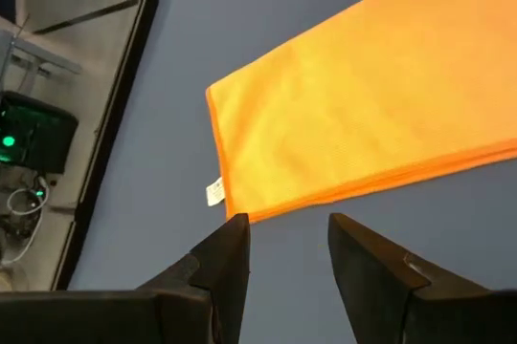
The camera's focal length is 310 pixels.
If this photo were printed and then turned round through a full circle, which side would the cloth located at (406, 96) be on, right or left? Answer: Right.
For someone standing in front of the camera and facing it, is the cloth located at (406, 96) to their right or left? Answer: Left.
